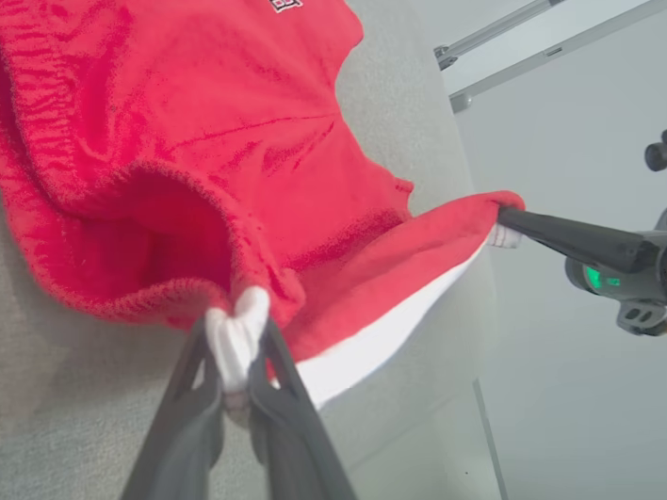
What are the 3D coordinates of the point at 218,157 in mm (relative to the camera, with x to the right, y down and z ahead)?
(-49, -39, 195)

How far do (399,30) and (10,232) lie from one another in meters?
0.477

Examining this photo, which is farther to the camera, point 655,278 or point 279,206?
point 655,278

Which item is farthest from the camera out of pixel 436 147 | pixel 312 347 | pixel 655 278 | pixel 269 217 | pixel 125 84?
pixel 436 147

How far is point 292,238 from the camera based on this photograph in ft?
0.769

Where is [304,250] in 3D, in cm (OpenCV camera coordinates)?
(-1.5, 0.0, 23.9)

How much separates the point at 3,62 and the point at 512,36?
127.4 cm

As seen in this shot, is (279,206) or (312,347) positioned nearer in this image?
(312,347)

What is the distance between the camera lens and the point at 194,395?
74mm

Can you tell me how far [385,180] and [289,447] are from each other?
0.272m

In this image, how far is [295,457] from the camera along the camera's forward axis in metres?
0.067

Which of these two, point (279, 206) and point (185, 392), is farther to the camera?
point (279, 206)

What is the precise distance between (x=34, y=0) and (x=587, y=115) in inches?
48.19

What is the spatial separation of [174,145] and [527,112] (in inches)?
47.14

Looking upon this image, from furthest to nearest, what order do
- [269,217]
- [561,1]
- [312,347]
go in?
[561,1], [269,217], [312,347]

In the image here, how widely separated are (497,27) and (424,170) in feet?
3.037

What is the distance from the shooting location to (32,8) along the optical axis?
0.137 meters

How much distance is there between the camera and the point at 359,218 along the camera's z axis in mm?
287

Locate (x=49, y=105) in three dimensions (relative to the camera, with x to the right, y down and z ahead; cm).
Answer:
(-8.9, -4.6, 13.4)

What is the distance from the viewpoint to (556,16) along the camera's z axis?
1.160 m

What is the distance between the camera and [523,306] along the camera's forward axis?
4.122 ft

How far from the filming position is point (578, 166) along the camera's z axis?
117.1 cm

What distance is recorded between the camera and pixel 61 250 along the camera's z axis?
0.136m
